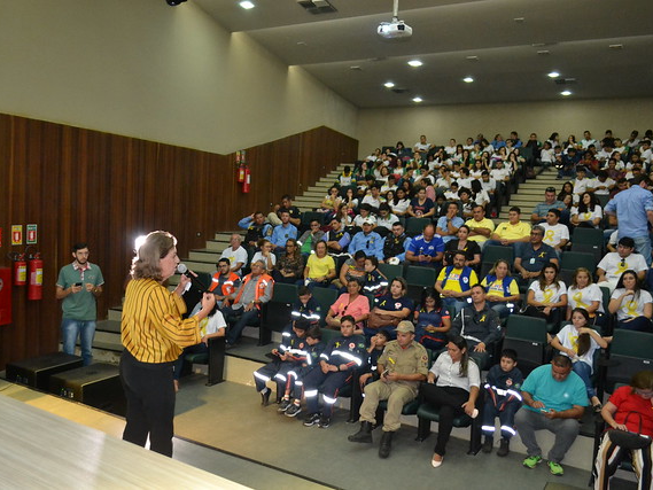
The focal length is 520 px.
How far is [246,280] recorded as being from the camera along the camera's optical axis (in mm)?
6774

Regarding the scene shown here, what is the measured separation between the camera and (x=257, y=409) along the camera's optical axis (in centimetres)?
526

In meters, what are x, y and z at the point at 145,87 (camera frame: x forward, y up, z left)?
(7.80, 2.34, 2.70)

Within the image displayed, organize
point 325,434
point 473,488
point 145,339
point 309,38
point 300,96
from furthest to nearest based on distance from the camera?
point 300,96 → point 309,38 → point 325,434 → point 473,488 → point 145,339

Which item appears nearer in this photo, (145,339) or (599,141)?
(145,339)

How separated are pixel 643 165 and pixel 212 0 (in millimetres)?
8795

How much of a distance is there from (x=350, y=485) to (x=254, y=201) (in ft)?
25.0

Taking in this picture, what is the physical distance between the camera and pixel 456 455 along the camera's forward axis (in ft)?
14.5

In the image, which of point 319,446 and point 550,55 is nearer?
point 319,446

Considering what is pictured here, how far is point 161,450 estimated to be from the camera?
2.28 metres

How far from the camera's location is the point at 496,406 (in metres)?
4.50

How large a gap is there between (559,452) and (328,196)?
694 centimetres

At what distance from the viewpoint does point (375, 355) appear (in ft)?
17.1

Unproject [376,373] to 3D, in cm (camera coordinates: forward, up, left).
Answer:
(497, -122, -48)

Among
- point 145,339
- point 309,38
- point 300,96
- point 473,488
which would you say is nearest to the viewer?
point 145,339

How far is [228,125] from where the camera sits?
32.3ft

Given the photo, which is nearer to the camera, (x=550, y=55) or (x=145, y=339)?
(x=145, y=339)

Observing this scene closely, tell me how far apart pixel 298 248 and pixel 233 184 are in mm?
2986

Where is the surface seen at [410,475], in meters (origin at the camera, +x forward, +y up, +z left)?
(4.02, -1.77, -0.64)

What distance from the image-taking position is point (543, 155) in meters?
13.2

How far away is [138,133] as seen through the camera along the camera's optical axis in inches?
303

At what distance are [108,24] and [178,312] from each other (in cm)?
627

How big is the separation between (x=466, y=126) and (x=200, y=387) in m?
12.6
